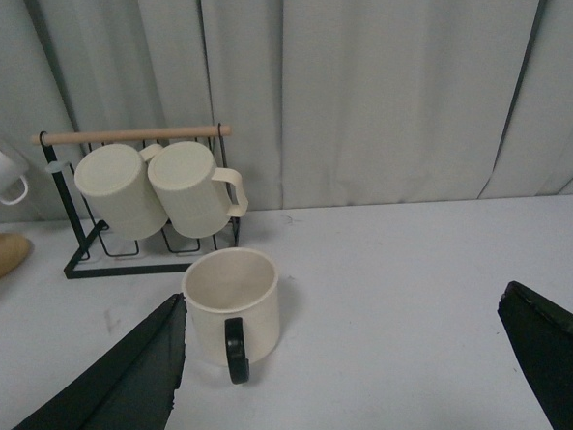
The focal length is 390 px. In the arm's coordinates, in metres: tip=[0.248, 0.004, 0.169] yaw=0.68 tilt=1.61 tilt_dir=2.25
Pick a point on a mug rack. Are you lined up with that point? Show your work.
Mug rack: at (213, 132)
Going straight down, the gripper lands: below the picture
Offset right in the picture ≈ -0.117 m
Offset up in the picture ≈ 0.397 m
Picture right, in the arm's axes = (cos(yaw), sin(yaw)) = (cos(0.68), sin(0.68)) = (0.778, 0.629)
Picture up, in the arm's axes = (-sin(yaw), cos(yaw)) = (-0.629, 0.778)
Move = offset right × picture right + offset up × picture up = -0.117 × (0.778, 0.629) + 0.397 × (-0.629, 0.778) = (-0.341, 0.235) m
New position = tip + move = (0.248, 0.004) + (-0.341, 0.235) = (-0.093, 0.239) m
Distance to move = √((-0.341)² + 0.235²) = 0.414 m
Lined up (within 0.02 m)? 0.414 ≥ 0.02, so no
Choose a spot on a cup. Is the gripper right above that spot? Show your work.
Cup: at (230, 284)
Going straight down, the gripper lands: below the picture
Offset right in the picture ≈ -0.091 m
Offset up in the picture ≈ 0.271 m
Picture right, in the arm's axes = (cos(yaw), sin(yaw)) = (cos(0.68), sin(0.68)) = (0.778, 0.629)
Picture up, in the arm's axes = (-sin(yaw), cos(yaw)) = (-0.629, 0.778)
Move = offset right × picture right + offset up × picture up = -0.091 × (0.778, 0.629) + 0.271 × (-0.629, 0.778) = (-0.241, 0.154) m
New position = tip + move = (0.248, 0.004) + (-0.241, 0.154) = (0.007, 0.158) m
Distance to move = √((-0.241)² + 0.154²) = 0.286 m
Lined up (within 0.02 m)? 0.286 ≥ 0.02, so no
